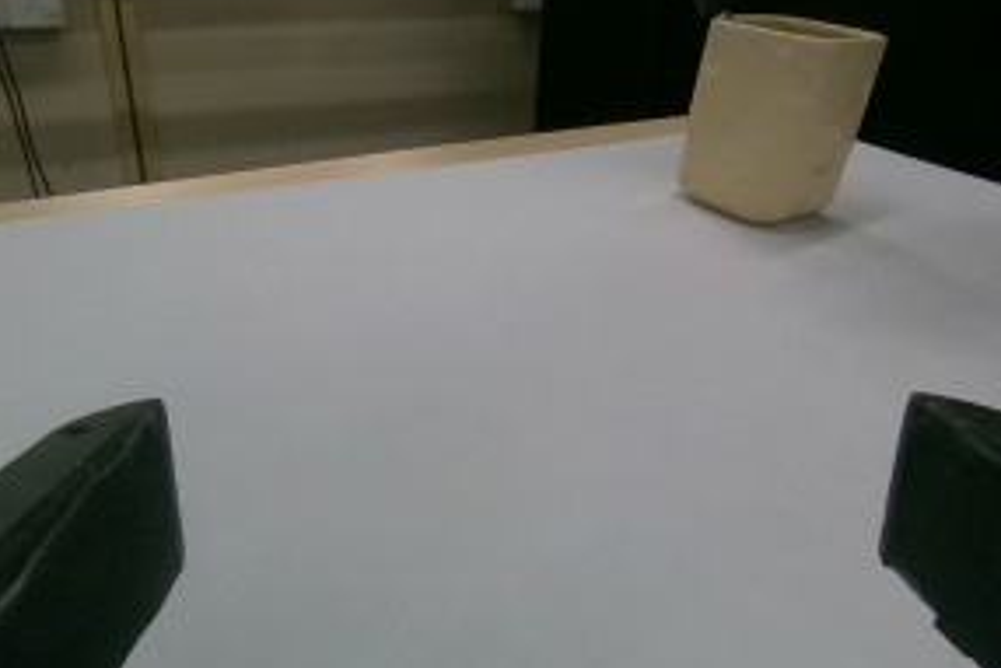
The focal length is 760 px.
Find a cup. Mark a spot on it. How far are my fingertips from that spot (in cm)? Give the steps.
Where the fingertips would meet: at (520, 428), depth ~ 11.4 cm
Cup: at (778, 117), depth ~ 42.6 cm
Forward = object depth - fingertip depth = 42.6 - 11.4 = 31.2 cm
Right of the fingertips ~ 17.2 cm
Down from the fingertips ~ -15.5 cm
Straight-line distance = sqrt(forward**2 + right**2 + down**2) = sqrt(31.2**2 + 17.2**2 + (-15.5)**2) = 38.9 cm
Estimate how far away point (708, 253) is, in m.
0.426
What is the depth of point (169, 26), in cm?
137.2
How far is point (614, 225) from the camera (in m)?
0.450
